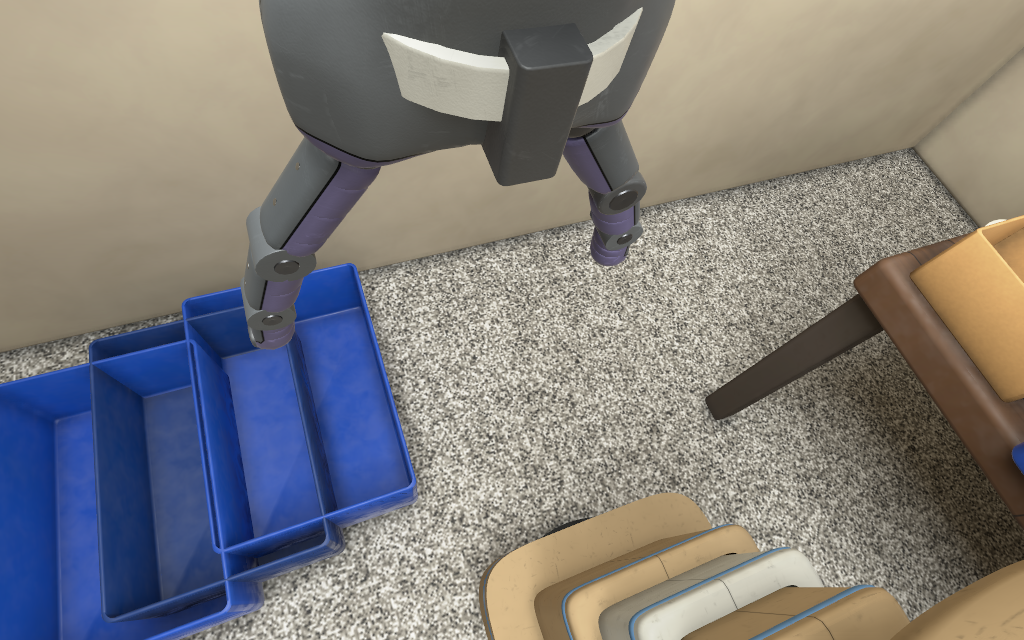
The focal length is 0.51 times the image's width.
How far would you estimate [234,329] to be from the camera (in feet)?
4.096

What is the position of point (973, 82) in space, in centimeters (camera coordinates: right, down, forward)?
(153.4, -78.9, 177.7)

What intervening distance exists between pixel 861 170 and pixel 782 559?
6.022 feet

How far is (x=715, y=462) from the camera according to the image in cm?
140.9

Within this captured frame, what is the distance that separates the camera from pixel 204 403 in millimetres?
1085

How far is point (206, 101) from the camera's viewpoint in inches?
35.15

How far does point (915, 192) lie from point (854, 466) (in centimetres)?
115.9

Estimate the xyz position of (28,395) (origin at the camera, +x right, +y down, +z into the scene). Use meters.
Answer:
(-0.998, 0.156, 1.104)

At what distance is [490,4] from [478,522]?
4.234 feet

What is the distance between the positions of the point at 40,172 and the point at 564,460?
1197mm

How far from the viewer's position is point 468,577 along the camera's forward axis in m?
1.208

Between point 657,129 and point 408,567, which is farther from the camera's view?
point 657,129

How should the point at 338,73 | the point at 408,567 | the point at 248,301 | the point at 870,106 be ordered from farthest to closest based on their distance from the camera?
the point at 870,106 → the point at 408,567 → the point at 248,301 → the point at 338,73

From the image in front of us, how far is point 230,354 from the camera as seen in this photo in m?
1.342

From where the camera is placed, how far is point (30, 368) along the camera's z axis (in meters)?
1.276

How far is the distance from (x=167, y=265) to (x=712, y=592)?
4.094 ft

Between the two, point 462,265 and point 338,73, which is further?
point 462,265

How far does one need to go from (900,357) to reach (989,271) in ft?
3.557

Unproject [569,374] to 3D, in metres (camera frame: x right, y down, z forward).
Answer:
(0.157, 0.149, 1.463)

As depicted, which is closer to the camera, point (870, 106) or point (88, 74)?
point (88, 74)

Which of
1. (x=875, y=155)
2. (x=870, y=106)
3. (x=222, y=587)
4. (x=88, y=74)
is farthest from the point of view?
(x=875, y=155)

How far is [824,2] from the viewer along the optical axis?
119.8 cm

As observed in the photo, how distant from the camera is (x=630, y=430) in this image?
1416 millimetres
